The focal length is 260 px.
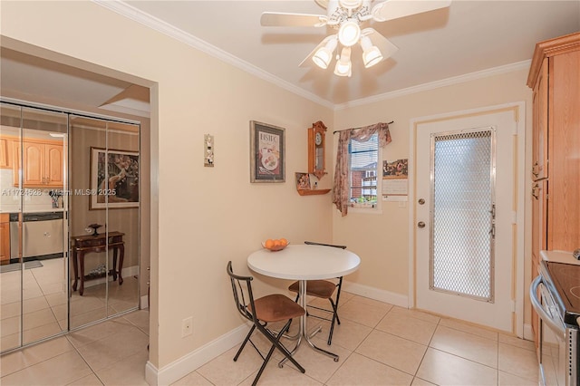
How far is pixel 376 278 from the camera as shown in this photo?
3.27 meters

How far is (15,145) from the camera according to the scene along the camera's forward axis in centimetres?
231

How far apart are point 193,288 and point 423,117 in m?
2.86

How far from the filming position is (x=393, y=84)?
2.88 m

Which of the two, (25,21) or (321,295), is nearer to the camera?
(25,21)

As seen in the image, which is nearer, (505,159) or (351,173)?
(505,159)

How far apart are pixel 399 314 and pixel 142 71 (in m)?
3.25

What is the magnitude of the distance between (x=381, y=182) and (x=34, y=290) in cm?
371

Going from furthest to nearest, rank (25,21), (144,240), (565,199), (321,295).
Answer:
(144,240), (321,295), (565,199), (25,21)

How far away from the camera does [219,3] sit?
163 cm

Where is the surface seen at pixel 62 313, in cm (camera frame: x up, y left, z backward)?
(-120, 226, -261)

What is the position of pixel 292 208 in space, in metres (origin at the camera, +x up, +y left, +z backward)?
(-0.18, -0.03, -2.97)

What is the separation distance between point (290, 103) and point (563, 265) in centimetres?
253

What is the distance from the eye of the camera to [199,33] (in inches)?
77.1

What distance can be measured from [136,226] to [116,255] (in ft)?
1.31

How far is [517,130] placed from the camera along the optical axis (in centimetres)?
242

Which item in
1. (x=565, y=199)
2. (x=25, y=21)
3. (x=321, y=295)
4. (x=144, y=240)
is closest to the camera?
(x=25, y=21)

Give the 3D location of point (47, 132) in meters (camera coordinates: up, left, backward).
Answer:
(0.57, 2.28, -2.47)

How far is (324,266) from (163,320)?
3.99ft

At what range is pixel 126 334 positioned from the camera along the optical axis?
2527 mm

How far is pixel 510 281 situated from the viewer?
8.05 ft

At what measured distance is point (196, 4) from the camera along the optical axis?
1.64m

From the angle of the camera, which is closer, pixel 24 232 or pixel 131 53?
pixel 131 53
